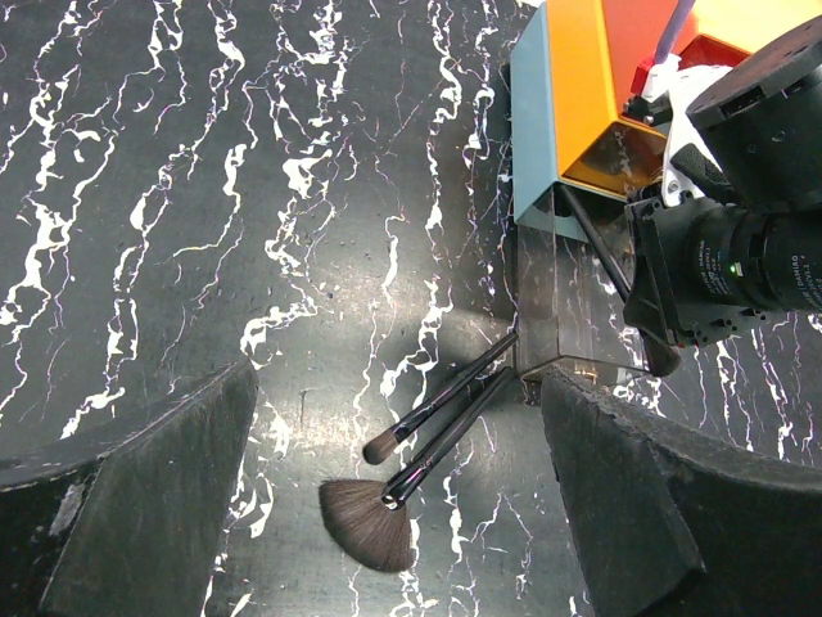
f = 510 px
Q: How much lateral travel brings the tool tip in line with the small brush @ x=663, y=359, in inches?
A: Right 7.5 inches.
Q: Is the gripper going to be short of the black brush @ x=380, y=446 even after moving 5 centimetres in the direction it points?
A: Yes.
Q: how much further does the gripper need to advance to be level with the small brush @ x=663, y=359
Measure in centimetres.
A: Roughly 12.8 centimetres.
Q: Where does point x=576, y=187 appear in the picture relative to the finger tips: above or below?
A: Above.
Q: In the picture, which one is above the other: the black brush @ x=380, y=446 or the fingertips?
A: The fingertips.
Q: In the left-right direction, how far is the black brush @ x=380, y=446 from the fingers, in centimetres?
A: Left 1.4 centimetres.
